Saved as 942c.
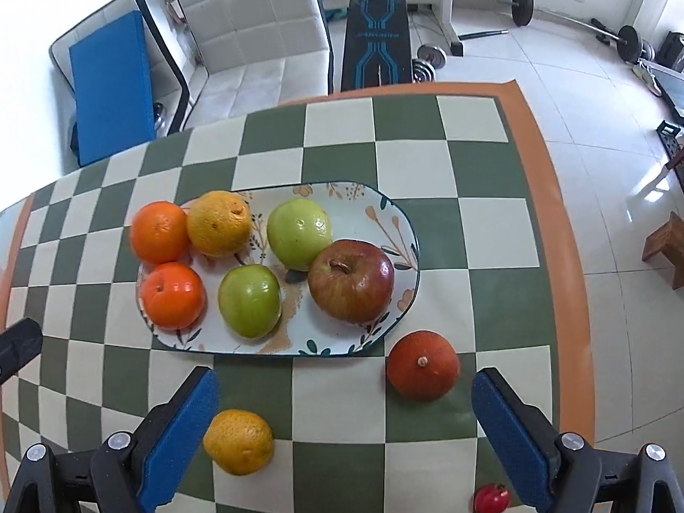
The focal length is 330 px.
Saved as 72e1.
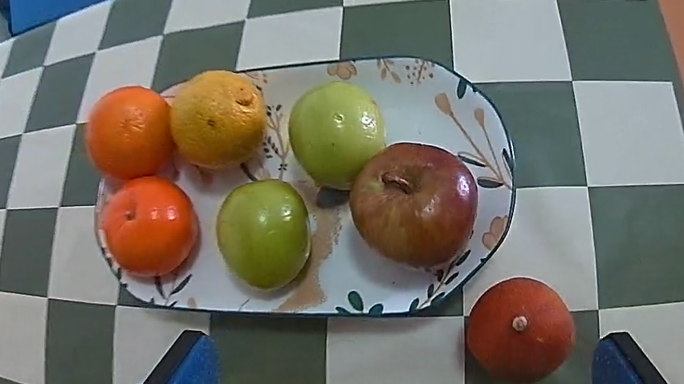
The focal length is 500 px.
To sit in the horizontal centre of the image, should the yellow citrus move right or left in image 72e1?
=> right
